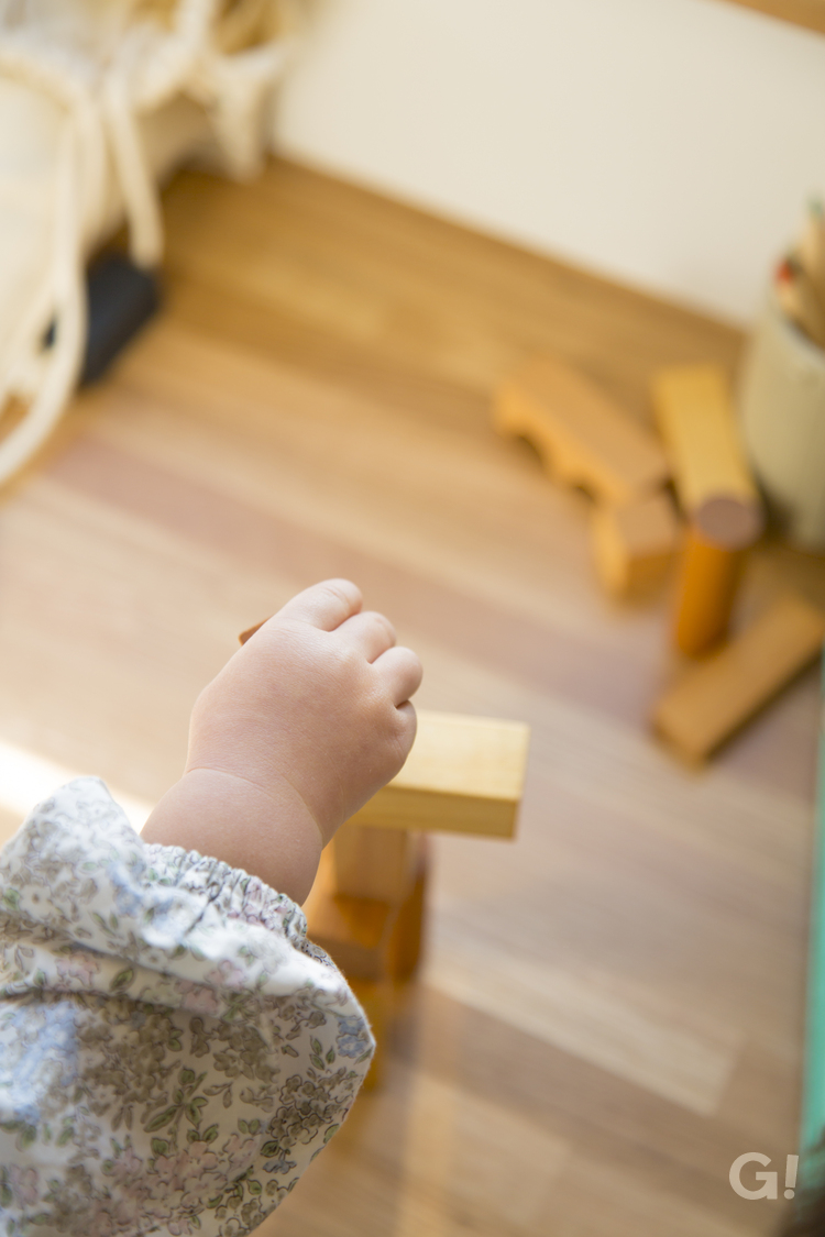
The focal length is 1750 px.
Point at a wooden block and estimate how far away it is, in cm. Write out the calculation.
Location: (454, 777)
Edges: (241, 643), (524, 784)
Apparent size = √((524 - 241)² + (784 - 643)²) = 316 px
Physical size ≈ 8.0 cm
Distance from the camera = focal length · physical size / apparent size = 1750 · 8.0 / 316 = 44.3 cm
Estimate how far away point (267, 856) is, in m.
0.37
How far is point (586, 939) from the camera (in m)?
0.60
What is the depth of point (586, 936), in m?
0.61
